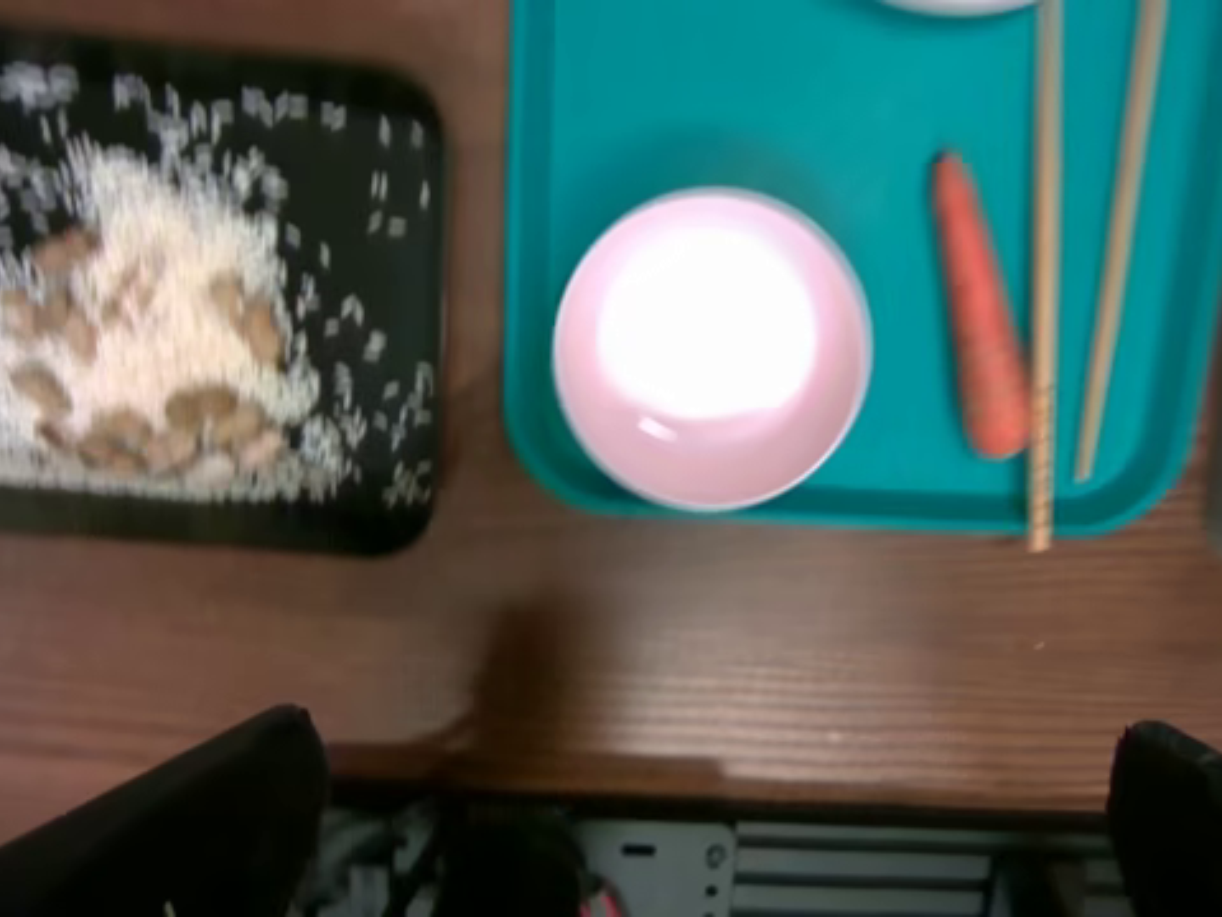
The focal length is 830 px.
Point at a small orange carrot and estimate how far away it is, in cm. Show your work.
Position in the image: (991, 380)
Edge pixels: (963, 164), (1003, 457)
Size in pixels = √((1003 − 963)² + (457 − 164)²) = 296 px
True size ≈ 12.2 cm
Distance = focal length × true size / size in pixels = 830 × 12.2 / 296 = 34.2 cm
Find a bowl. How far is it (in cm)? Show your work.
Position in the image: (714, 319)
Edge pixels: (711, 189), (711, 510)
Size in pixels = 510 − 189 = 321 px
True size ≈ 12.0 cm
Distance = focal length × true size / size in pixels = 830 × 12.0 / 321 = 31.0 cm
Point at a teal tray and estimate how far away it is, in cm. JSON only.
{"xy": [800, 100], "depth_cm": 34.0}
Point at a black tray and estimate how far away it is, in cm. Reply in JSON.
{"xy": [388, 268], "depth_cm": 34.1}
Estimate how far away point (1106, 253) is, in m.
0.36
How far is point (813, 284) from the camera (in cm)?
32.7
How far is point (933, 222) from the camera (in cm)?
35.3
